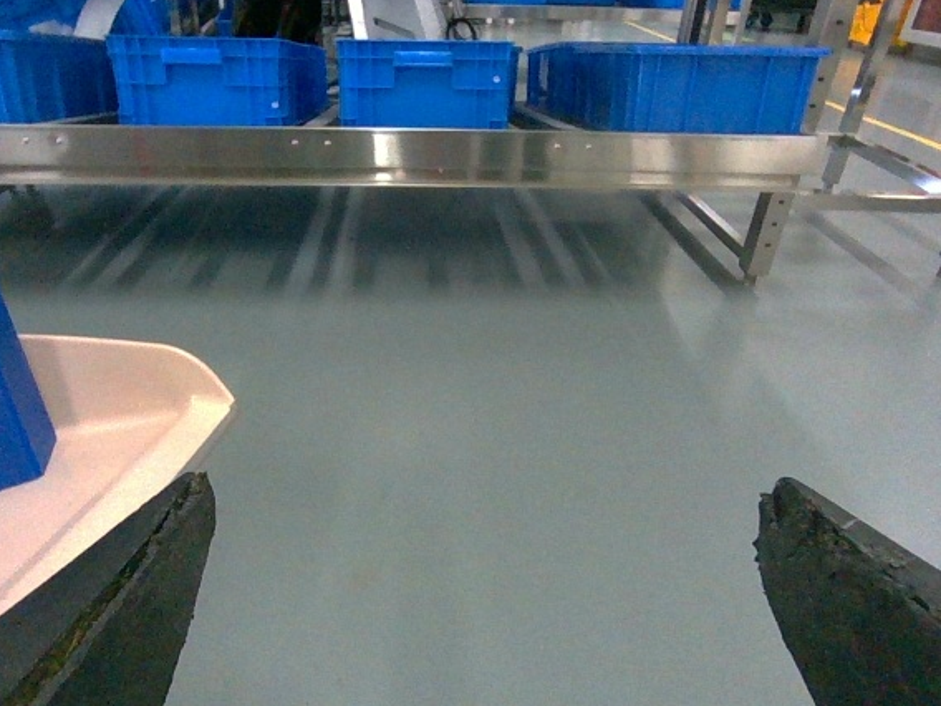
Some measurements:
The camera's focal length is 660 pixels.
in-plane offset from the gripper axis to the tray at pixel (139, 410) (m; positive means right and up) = -0.14, -0.10
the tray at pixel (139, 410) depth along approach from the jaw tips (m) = 0.17
